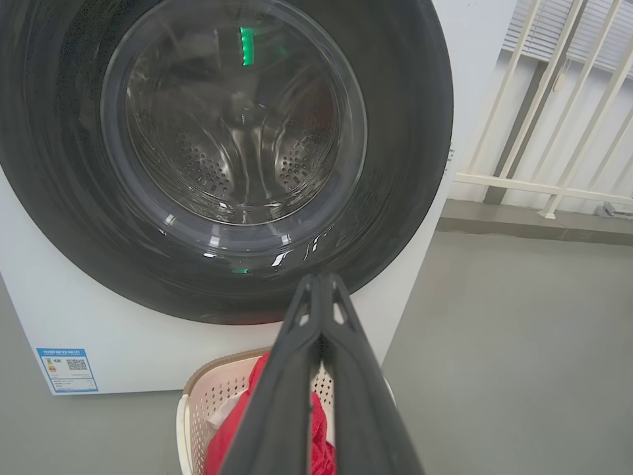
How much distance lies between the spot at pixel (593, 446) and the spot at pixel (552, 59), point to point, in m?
1.403m.
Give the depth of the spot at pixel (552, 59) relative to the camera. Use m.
1.291m.
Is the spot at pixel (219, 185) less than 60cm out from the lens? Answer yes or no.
Yes.
